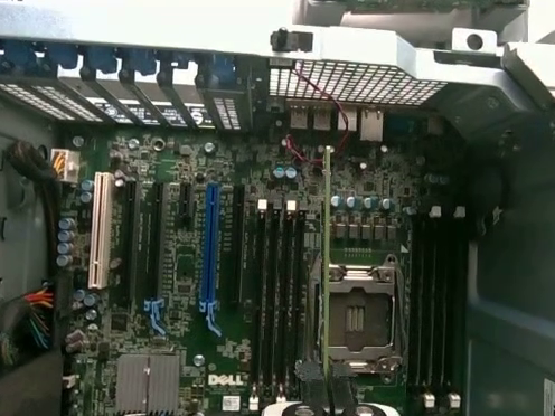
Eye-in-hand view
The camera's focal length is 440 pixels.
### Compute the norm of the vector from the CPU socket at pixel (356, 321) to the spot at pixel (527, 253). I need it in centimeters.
About 13.6 centimeters

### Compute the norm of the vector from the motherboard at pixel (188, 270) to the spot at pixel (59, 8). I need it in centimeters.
About 20.3 centimeters

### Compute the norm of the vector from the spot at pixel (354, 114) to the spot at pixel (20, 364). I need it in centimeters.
About 27.4 centimeters

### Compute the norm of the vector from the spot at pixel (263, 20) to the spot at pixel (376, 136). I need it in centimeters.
About 15.1 centimeters

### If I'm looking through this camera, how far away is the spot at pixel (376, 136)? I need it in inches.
About 12.9 inches

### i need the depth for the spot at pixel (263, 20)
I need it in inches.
About 8.0 inches

